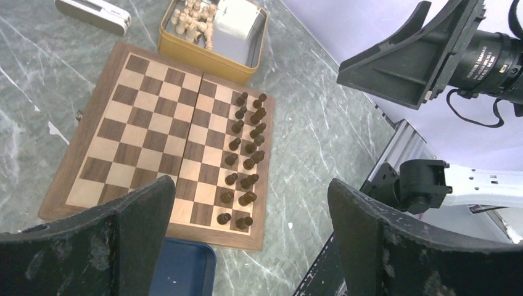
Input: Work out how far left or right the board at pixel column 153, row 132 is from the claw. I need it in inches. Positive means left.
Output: 6.1
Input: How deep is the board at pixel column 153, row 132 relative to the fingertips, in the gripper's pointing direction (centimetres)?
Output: 18.7
